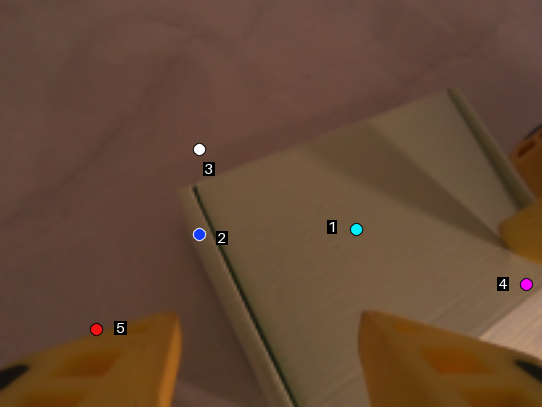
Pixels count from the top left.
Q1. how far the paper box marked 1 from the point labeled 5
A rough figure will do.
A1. 5 inches

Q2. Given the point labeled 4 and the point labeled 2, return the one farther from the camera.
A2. the point labeled 4

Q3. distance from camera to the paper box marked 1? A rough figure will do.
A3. 5 inches

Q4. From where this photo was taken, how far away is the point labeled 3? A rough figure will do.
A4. 7 inches

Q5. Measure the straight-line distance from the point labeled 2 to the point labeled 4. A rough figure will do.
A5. 6 inches

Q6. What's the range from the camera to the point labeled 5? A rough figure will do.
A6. 6 inches

